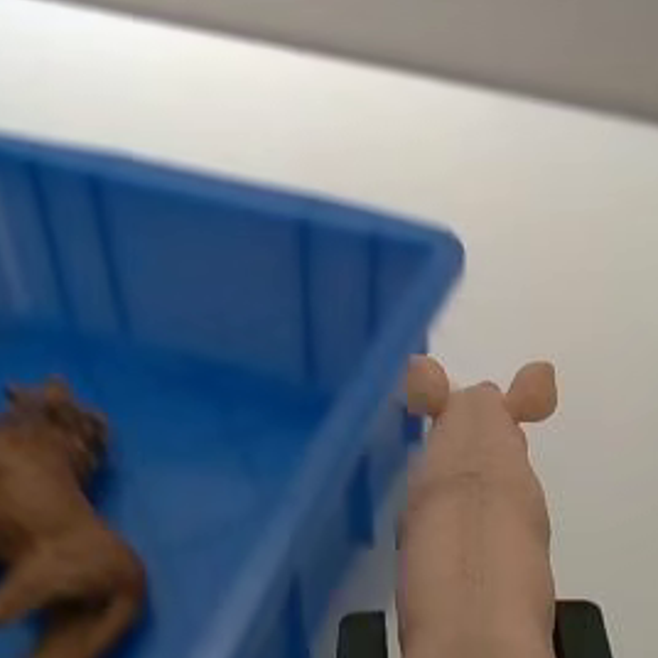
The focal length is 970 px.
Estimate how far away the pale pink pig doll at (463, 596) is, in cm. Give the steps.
Actual size ~ 2.6 cm
Edges: (398, 596), (553, 596)
Apparent size = 553 - 398 = 155 px
Depth = focal length * actual size / apparent size = 970 * 2.6 / 155 = 16.3 cm
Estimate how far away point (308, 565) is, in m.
0.238
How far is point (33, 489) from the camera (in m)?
0.268
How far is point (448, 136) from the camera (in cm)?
48.7
